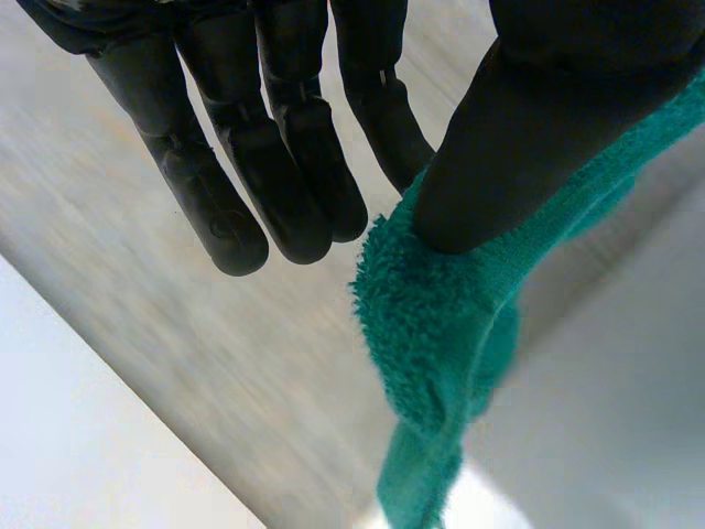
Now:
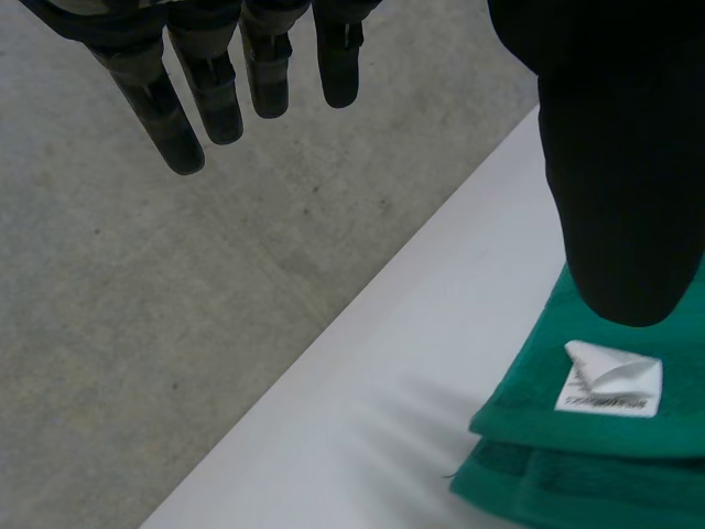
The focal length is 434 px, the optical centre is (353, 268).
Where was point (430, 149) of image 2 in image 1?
out of view
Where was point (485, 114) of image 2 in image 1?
out of view
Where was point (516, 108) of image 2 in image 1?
out of view
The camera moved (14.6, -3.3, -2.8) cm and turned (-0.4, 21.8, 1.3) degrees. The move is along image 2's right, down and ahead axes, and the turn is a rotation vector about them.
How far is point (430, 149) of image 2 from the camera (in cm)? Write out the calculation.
Match in image 1: out of view, so can't triangulate
Depth: about 75.5 cm
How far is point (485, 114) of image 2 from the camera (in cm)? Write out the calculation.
Match in image 1: out of view, so can't triangulate
Depth: about 79.9 cm
